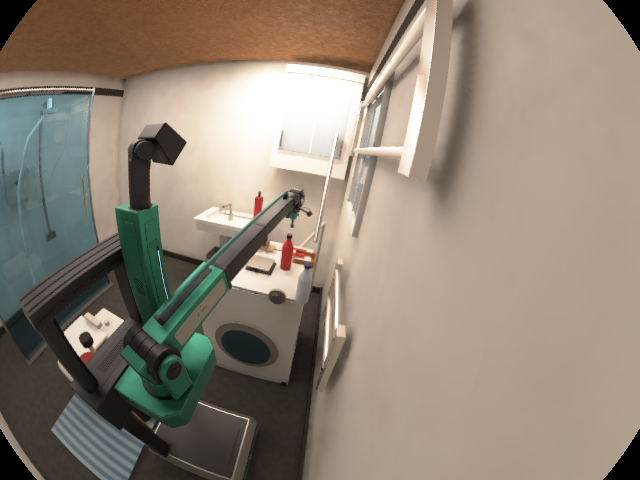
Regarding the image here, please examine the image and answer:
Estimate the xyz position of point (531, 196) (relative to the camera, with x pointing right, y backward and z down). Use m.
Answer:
(0.188, -0.133, -0.039)

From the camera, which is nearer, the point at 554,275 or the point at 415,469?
the point at 554,275

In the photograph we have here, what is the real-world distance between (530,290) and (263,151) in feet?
7.417

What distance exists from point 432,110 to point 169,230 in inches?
121.15

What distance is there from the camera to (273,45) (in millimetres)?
1330

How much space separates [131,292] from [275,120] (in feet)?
6.339

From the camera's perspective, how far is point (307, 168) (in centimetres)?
194.5

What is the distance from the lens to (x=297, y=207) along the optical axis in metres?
1.160

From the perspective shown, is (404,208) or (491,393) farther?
(404,208)

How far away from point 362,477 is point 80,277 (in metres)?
0.770

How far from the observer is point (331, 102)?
5.534 feet

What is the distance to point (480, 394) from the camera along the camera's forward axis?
0.136 meters

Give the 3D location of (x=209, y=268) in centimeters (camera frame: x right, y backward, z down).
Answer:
(-33.8, -62.3, 8.7)

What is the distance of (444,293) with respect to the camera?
25.9cm

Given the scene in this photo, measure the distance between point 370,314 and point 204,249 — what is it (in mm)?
2521

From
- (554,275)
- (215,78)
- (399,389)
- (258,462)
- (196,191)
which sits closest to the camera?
(554,275)

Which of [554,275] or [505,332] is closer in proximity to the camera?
[554,275]

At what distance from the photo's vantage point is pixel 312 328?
6.736 ft

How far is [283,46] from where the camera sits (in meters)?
1.345

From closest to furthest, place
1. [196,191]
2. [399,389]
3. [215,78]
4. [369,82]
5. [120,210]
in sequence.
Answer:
[399,389] < [120,210] < [369,82] < [215,78] < [196,191]

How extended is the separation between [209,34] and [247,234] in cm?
168.5

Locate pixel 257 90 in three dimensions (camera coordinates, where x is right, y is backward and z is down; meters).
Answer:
(-0.616, -1.807, -1.474)

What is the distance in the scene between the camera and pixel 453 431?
0.143m
